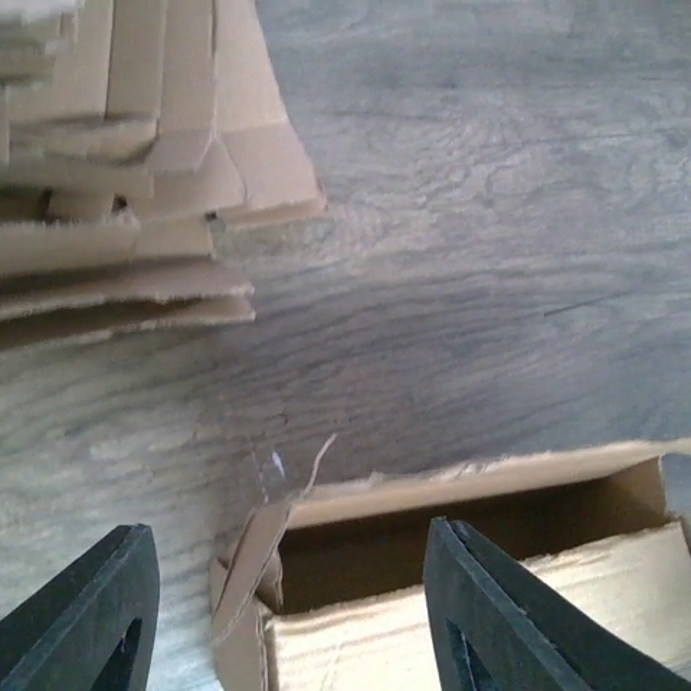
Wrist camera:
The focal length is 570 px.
how far do the fingers have to go forward to get to the paper box at (317, 593)
Answer:
Roughly 10.2cm ahead of the tips.
I need to point straight at the paper box at (317, 593). How much left/right, how much up/down?
Answer:
Adjust 1.1cm right and 12.3cm down.
